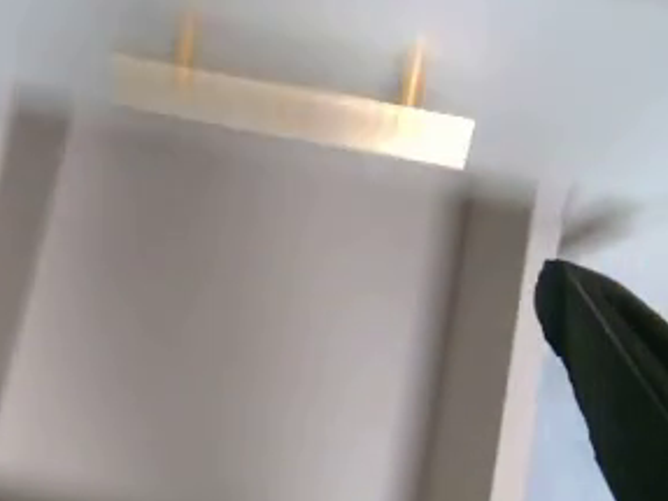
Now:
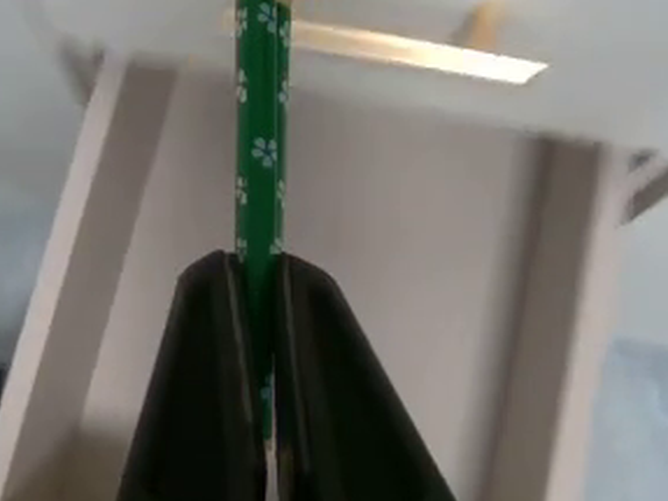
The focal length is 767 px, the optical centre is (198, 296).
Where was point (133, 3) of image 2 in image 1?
[2, 37]
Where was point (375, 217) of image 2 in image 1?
[292, 243]
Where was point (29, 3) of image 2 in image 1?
out of view
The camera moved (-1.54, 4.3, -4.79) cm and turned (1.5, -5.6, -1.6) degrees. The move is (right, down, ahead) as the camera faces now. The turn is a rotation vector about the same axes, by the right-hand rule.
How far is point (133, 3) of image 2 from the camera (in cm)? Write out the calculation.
In image 1: (2, 37)
Lens distortion: small
Without the rotation = (2, 37) rotated by (-1.5, 5.6, 1.6) degrees = (88, 60)
Disparity in y = 60 - 3 = 57 px
Pixels from centre = 60 - 296 = -236 px
Depth = (focal length × move down - pixels from centre × move ahead) / disparity = (767 × 4.3 - (-236) × (-4.79)) / 57 = (3298.1 - 1130.44) / 57 = 2167.66 / 57 = 38.0 cm
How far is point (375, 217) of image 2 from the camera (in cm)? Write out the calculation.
In image 1: (292, 243)
Lens distortion: small
Without the rotation = (292, 243) rotated by (-1.5, 5.6, 1.6) degrees = (370, 266)
Disparity in y = 266 - 217 = 49 px
Pixels from centre = 266 - 296 = -30 px
Depth = (focal length × move down - pixels from centre × move ahead) / disparity = (767 × 4.3 - (-30) × (-4.79)) / 49 = (3298.1 - 143.7) / 49 = 3154.4 / 49 = 64.4 cm
